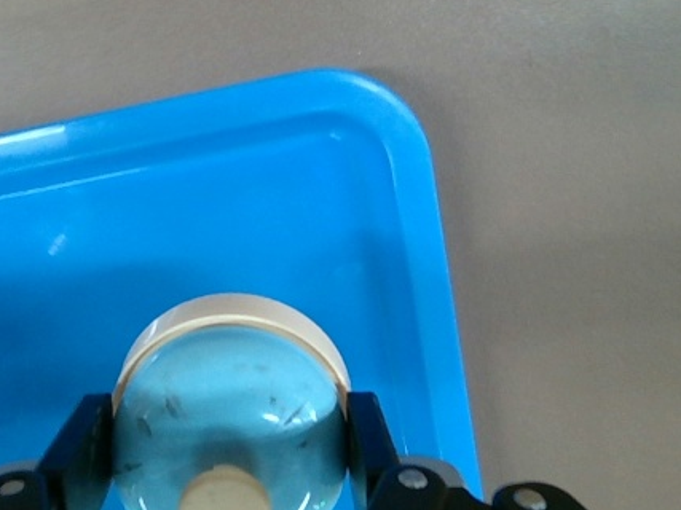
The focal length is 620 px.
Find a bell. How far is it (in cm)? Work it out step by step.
Position in the image: (228, 423)
Edge pixels: (114, 431), (345, 431)
Span in the image = 345 - 114 = 231 px
Real span ≈ 5.2 cm
Depth = focal length × real span / span in the image = 620 × 5.2 / 231 = 14.0 cm
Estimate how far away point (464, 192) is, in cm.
24.3
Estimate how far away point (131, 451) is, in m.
0.13
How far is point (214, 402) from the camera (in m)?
0.13
